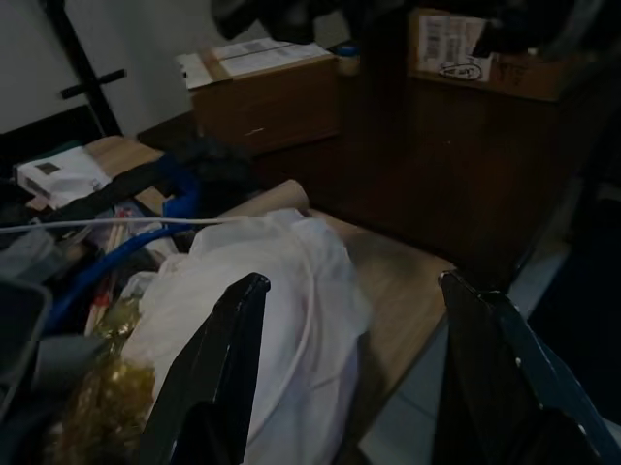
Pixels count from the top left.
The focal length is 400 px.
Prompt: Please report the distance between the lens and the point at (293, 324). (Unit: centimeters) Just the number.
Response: 17.7

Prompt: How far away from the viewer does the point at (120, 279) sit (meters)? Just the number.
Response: 0.270

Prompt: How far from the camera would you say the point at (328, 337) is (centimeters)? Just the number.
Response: 19.1

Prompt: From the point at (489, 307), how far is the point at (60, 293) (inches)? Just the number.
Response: 10.0

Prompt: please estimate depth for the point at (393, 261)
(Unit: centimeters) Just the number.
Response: 34.5

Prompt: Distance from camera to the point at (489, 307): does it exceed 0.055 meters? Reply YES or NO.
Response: YES

